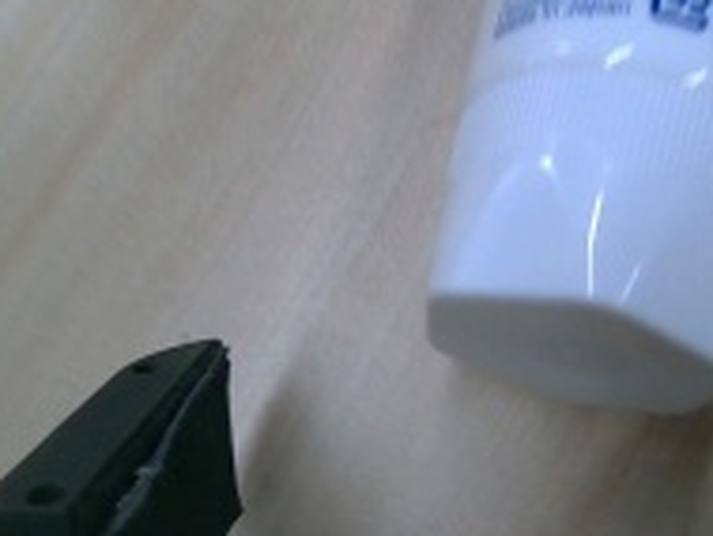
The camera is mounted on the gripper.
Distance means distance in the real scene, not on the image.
Work out how far the point at 330,515 is from the point at 84,394. Tell me briefly. -> About 4.2 centimetres.
Which is closest to the camera between the point at 590,349 and the point at 330,515? Tell me briefly. -> The point at 590,349 is the nearer one.
Compute the depth of the point at 88,194 in camera coordinates. Tell me briefly. -> About 13.7 centimetres from the camera.
depth of the point at 84,394
Tell me briefly. -> It's about 12.8 centimetres away.
dist the point at 646,352 to the point at 88,194? Tell me briefly. -> It's about 9.2 centimetres.
I'd like the distance from the camera to the point at 646,352. Tell me briefly. -> About 8.7 centimetres.
From the point at 590,349, how far is the point at 186,534? Tell me briefly. -> Close to 4.8 centimetres.
what depth is the point at 186,534 at
Tell me briefly. -> About 8.2 centimetres.
